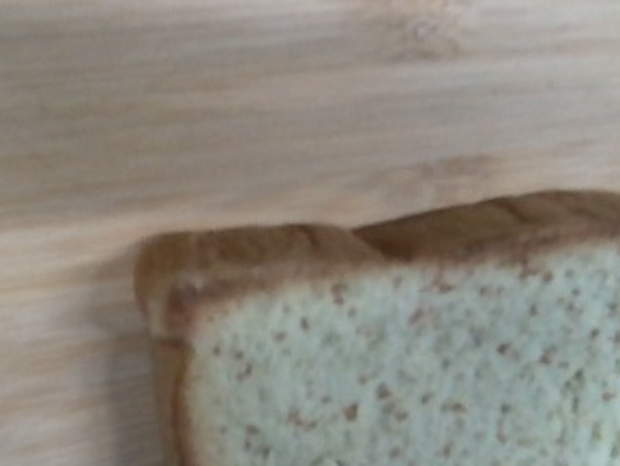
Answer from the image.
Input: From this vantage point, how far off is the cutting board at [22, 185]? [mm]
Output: 132 mm
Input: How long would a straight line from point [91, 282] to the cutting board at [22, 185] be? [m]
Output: 0.021 m
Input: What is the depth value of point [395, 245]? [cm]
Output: 15.1 cm
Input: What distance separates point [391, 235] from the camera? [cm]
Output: 15.5 cm
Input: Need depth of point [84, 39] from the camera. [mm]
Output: 129 mm
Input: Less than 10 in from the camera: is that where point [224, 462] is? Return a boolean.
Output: true
